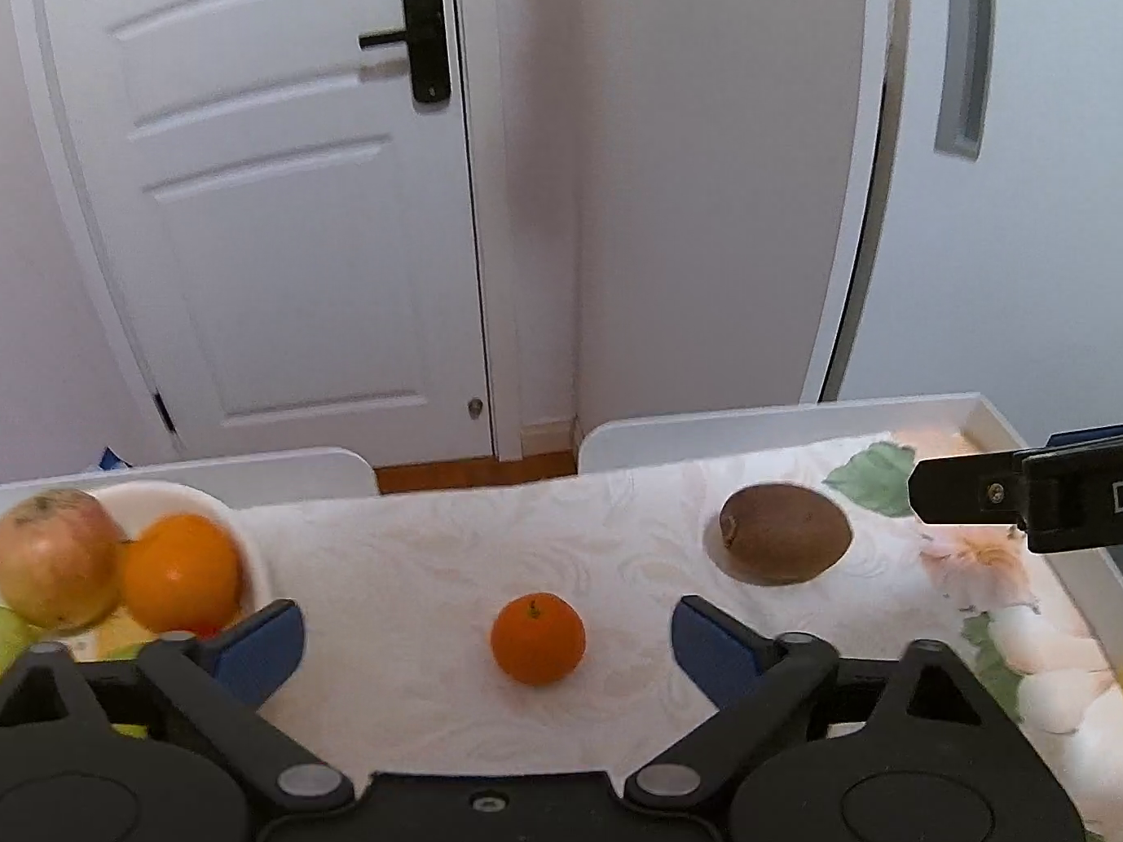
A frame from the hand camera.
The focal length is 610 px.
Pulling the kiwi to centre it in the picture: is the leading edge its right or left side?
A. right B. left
B
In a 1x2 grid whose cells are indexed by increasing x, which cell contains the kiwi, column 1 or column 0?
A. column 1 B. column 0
A
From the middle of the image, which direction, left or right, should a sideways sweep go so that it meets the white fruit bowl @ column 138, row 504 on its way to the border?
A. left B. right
A
